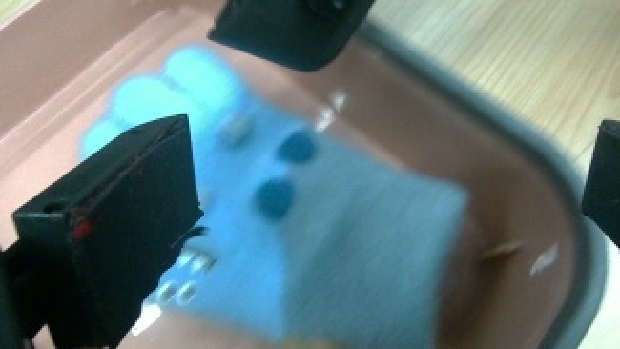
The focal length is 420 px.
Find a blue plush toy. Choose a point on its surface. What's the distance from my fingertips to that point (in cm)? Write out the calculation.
Where the fingertips would meet: pixel (386, 148), depth ≈ 11.4 cm
Blue plush toy: pixel (315, 264), depth ≈ 13.4 cm
Ahead = object depth - fingertip depth = 13.4 - 11.4 = 2.0 cm
Right of the fingertips ≈ -2.1 cm
Down from the fingertips ≈ 3.9 cm
Straight-line distance = √(ahead² + right² + down²) = √(2.0² + (-2.1)² + 3.9²) = 4.9 cm
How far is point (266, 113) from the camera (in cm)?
15.6
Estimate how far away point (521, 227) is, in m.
0.152
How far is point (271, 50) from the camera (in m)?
0.080
